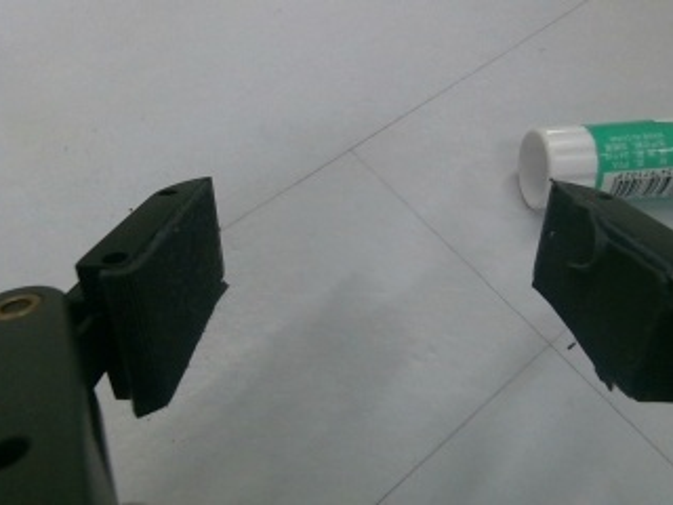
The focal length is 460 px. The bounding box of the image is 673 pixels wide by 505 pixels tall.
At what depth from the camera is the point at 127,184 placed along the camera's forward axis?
0.166 metres

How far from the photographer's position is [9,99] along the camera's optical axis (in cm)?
18.9

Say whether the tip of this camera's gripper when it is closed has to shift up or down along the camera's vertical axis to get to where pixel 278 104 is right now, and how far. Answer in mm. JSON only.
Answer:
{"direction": "up", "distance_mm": 54}

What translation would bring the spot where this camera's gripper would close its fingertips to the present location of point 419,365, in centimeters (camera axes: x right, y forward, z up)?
(1.6, 2.3, -3.7)

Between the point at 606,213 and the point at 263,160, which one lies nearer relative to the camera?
the point at 606,213

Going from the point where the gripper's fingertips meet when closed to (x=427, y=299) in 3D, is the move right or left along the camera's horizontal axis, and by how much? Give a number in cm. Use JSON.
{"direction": "right", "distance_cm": 2.0}

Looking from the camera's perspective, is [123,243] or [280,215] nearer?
[123,243]

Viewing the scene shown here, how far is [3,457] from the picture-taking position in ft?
0.164

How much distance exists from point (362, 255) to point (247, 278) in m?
0.038

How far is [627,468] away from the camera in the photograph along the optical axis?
0.115 meters

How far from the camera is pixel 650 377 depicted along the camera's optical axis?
0.243 feet

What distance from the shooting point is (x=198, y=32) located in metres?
0.204

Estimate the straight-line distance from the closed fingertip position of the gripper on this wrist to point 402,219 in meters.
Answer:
0.048

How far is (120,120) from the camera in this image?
0.180 meters

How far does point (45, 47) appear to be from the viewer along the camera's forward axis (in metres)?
0.203

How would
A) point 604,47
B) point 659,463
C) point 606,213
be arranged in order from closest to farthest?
1. point 606,213
2. point 659,463
3. point 604,47

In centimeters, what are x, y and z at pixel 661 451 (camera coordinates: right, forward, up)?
(8.5, 11.6, -5.2)

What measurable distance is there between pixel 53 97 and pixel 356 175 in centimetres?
13.0

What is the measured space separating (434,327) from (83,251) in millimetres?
117

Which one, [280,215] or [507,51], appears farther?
[507,51]

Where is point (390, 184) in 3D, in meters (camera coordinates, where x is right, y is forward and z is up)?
(0.019, 0.160, 0.024)

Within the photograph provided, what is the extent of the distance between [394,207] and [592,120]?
0.082m

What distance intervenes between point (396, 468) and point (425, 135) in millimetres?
113

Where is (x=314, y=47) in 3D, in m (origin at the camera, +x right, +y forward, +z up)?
(-0.009, 0.195, 0.088)

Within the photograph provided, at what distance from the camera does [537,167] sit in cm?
14.1

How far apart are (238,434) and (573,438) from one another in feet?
0.294

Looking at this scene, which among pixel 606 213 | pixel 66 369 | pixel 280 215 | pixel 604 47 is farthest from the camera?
pixel 604 47
